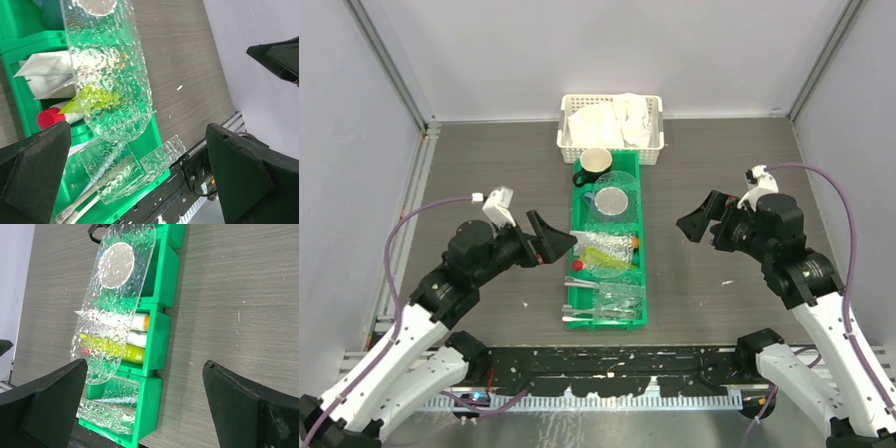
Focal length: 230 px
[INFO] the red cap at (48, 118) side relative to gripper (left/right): Left
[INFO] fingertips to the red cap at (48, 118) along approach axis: 7.0 centimetres
